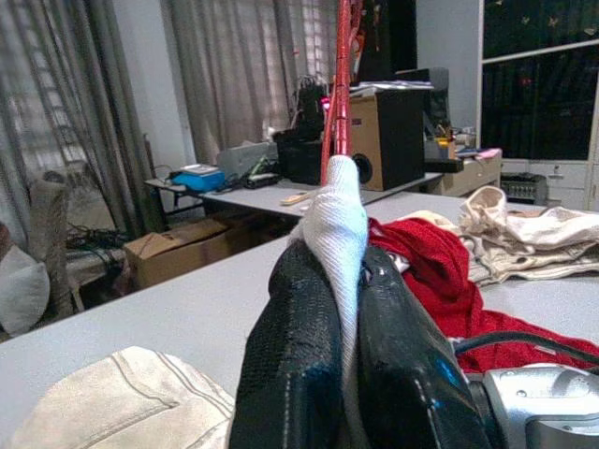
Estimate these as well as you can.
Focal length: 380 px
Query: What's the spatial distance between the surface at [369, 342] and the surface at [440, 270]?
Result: Close to 52.1 centimeters.
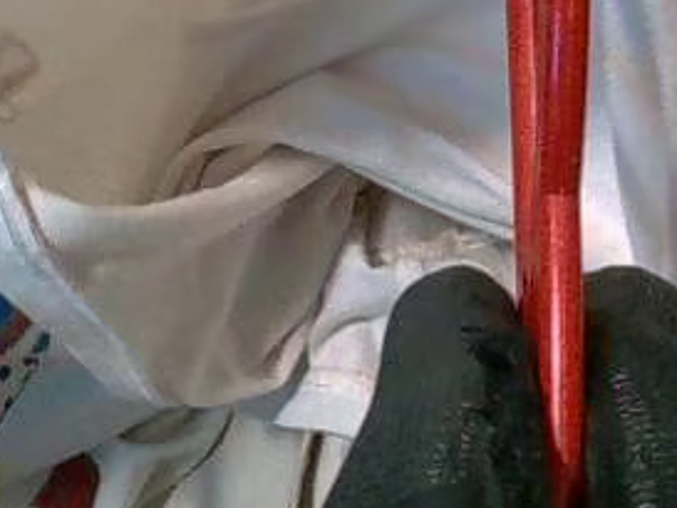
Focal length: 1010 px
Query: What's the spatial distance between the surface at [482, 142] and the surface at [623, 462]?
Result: Close to 21.5 centimeters.
